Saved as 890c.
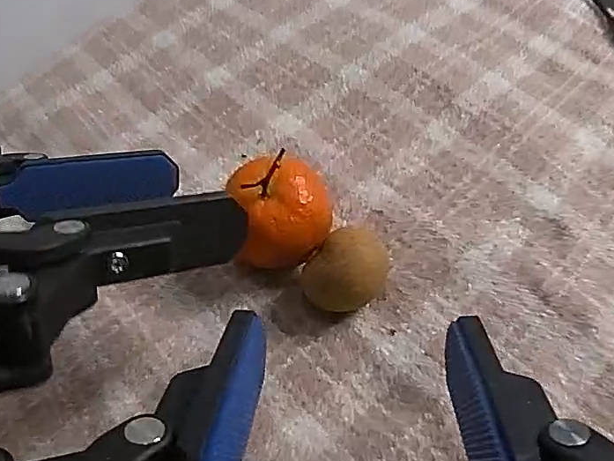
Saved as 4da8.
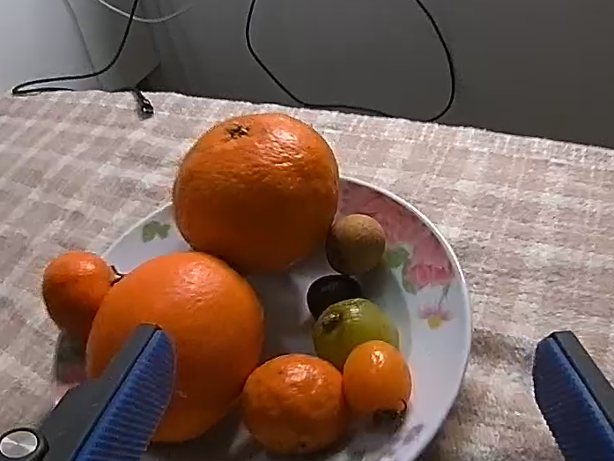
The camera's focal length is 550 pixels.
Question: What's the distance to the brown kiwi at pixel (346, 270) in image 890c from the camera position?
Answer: Somewhere near 16.3 cm.

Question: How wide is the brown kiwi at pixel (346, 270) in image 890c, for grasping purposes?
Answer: Around 3.0 cm across.

